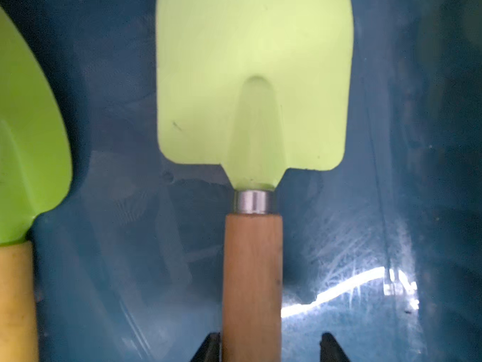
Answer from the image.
What's the lateral misalignment of the brown wooden handle at pixel (252, 277) relative to the jaws?
Looks like 0.8 centimetres left.
Along the approach direction, how far is the pale green blade at pixel (7, 171) past the fingertips?
That'd be 3.1 centimetres.
The brown wooden handle at pixel (252, 277) is how far from the camera?
Approximately 8.5 centimetres.
What left/right and up/down correction puts the pale green blade at pixel (7, 171) dead ahead of the jaws?
11.3 centimetres left and 4.9 centimetres up to line up with the pale green blade at pixel (7, 171).
For the gripper to line up with the brown wooden handle at pixel (252, 277), what vertical move in the end effector's frame is needed?
Approximately 2.3 centimetres up.
